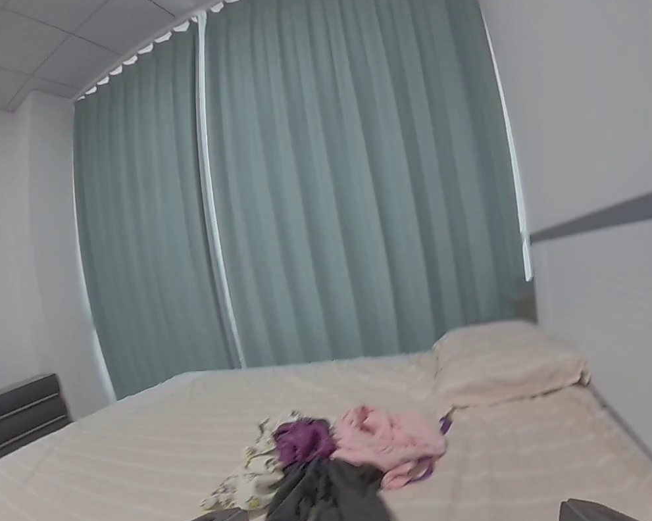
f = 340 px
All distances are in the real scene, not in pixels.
Operator: What's the spatial distance between pixel (200, 202) and pixel (374, 404)? Round it. Tell me briefly.
Robot: roughly 1.8 m
Operator: Kindly provide the distance between pixel (502, 315) and pixel (524, 484). Round it. Tell me briefly.
Robot: Just about 1.4 m.
Operator: Where along the depth axis is pixel (374, 404), counting from the camera? Round it. Tell me briefly.
Robot: Roughly 0.9 m from the viewpoint.
